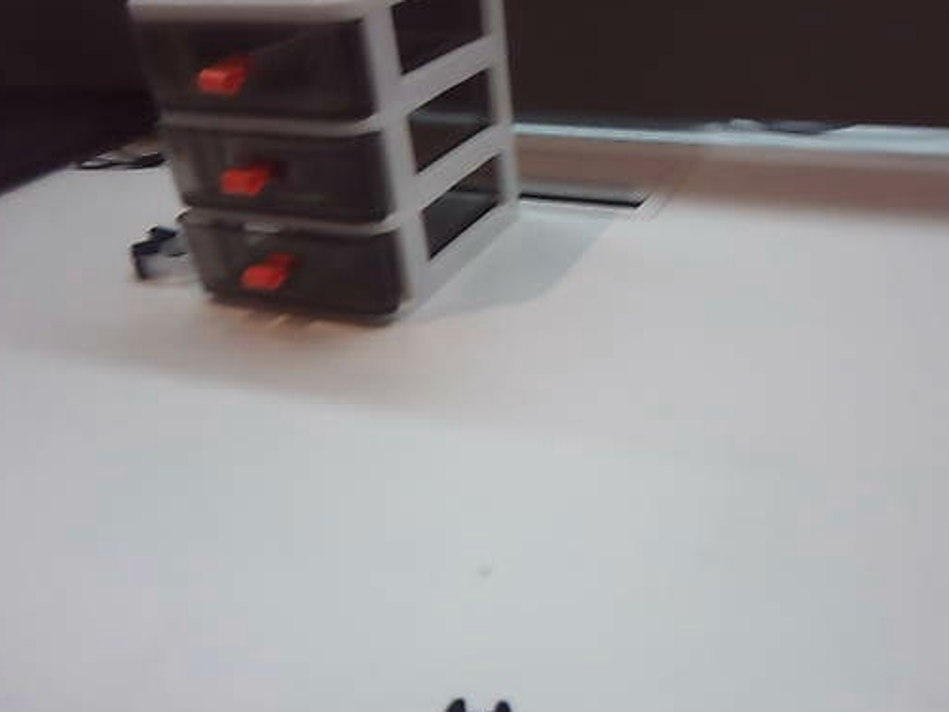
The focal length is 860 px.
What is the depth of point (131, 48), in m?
0.82
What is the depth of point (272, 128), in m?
0.41
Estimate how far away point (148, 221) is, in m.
0.60
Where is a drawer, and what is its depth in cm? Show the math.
Position in the image: (279, 175)
Edges: (276, 211), (278, 137)
Size in the image = √((278 - 276)² + (211 - 137)²) = 74 px
Real size ≈ 3.7 cm
Depth = focal length × real size / size in the image = 860 × 3.7 / 74 = 43.0 cm
